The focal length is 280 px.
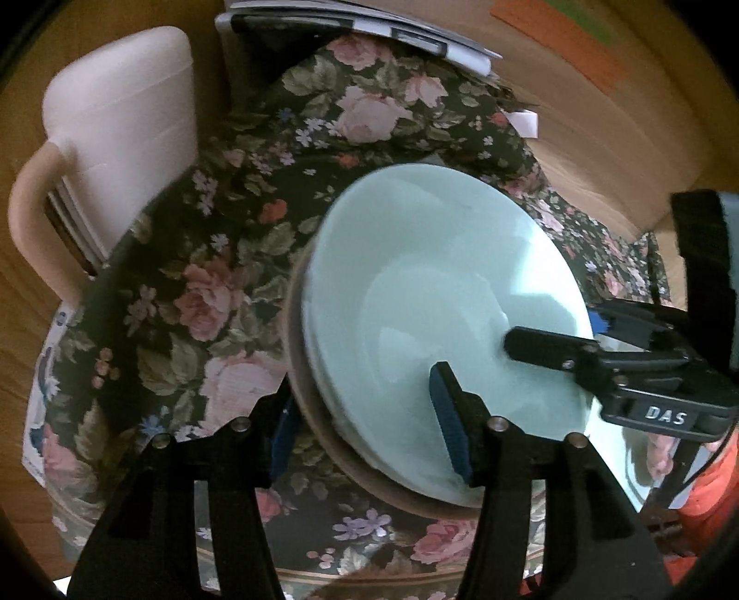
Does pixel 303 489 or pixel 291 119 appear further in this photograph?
pixel 291 119

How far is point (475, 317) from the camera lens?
0.149 m

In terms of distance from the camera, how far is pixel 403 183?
0.396 feet

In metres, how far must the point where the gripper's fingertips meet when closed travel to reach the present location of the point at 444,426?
0.048

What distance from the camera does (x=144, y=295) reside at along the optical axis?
10.6 cm

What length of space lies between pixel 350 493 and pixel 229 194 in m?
0.197

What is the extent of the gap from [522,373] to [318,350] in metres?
0.116

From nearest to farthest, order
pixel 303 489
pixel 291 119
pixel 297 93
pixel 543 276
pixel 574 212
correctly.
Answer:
1. pixel 303 489
2. pixel 543 276
3. pixel 297 93
4. pixel 291 119
5. pixel 574 212

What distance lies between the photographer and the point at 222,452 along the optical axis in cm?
6.2

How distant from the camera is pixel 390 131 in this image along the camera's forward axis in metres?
0.211

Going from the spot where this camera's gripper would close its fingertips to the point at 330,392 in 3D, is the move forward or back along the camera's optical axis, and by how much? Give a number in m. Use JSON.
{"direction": "back", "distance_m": 0.055}

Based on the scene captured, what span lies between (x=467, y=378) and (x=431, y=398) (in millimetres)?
30

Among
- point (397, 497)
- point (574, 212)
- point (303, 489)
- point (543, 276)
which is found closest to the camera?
point (397, 497)

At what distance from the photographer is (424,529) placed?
110 mm

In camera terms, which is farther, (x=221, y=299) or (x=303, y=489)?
(x=221, y=299)

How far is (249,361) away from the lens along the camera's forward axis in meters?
0.131

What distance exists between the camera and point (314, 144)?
8.39 inches

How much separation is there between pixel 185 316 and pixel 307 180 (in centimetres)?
14.1

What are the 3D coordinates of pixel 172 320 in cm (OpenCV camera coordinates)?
(-10.9, 1.2, 13.0)

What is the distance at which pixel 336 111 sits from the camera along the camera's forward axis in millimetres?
191

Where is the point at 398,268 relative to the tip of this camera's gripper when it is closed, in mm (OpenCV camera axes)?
(15, -49, 8)

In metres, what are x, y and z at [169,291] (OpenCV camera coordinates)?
(-0.107, -0.004, 0.125)

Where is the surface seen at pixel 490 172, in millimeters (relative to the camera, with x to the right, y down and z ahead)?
(144, -147, 288)

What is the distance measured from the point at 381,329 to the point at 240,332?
0.245ft

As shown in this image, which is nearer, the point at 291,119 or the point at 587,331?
the point at 587,331

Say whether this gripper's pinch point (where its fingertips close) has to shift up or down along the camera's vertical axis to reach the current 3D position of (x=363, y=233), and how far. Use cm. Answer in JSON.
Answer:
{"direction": "up", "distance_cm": 6.1}

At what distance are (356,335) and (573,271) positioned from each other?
0.283 metres
